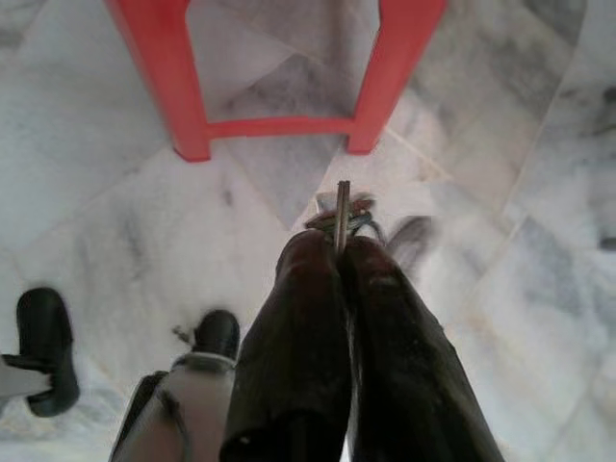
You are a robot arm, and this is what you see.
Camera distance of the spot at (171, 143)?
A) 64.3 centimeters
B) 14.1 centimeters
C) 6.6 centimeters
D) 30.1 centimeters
A) 64.3 centimeters
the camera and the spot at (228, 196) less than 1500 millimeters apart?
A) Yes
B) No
A) Yes
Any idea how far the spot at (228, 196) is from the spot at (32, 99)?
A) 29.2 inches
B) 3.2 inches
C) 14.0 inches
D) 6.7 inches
C) 14.0 inches
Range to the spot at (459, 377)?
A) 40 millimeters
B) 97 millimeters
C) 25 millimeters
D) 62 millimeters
D) 62 millimeters
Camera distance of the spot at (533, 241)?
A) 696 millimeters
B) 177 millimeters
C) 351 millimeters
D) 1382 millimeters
A) 696 millimeters
